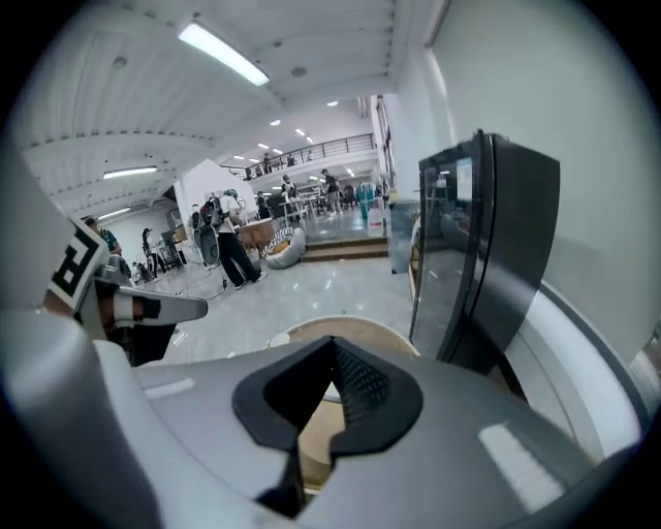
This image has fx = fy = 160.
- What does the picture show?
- A fisheye view past a grey and black gripper shows a bright, white-walled open space with a round wooden surface, a tall dark cabinet-like appliance, and people standing in the background.
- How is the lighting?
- Bright, with ceiling lights on
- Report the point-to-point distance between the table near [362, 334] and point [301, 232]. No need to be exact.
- ~8 ft
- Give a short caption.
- Gripper's fisheye view of a busy indoor workspace
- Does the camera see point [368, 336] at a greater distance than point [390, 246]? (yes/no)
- no
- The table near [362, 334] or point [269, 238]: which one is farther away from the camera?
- point [269, 238]
